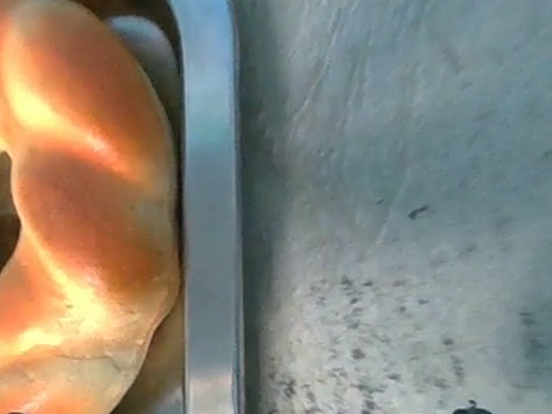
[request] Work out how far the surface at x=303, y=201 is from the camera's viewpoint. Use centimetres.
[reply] 12.9 cm
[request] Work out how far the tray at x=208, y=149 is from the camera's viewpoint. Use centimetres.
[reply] 12.8 cm
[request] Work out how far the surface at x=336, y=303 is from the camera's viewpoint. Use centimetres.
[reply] 12.5 cm
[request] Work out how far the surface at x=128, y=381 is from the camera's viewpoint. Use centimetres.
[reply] 13.1 cm
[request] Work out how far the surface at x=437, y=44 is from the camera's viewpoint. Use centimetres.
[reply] 11.8 cm
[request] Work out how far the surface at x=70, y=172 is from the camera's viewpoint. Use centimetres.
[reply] 12.3 cm
